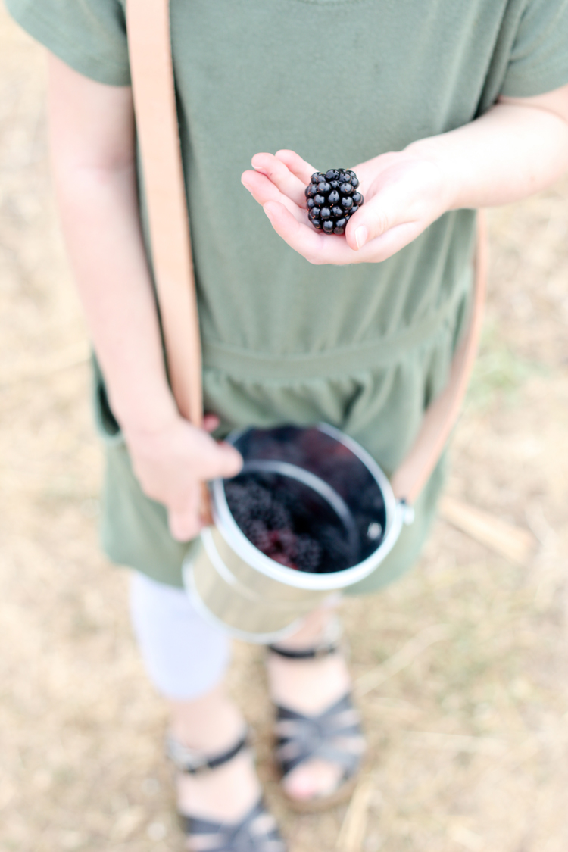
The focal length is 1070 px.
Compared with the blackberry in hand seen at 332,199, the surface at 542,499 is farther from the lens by 60 centimetres.
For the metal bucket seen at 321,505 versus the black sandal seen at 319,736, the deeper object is the black sandal.
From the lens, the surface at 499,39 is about 53 centimetres away.
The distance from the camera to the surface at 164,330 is 61 centimetres.
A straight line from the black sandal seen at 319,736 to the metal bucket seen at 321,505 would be 30 centimetres long.
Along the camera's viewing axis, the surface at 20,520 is 102 centimetres out.
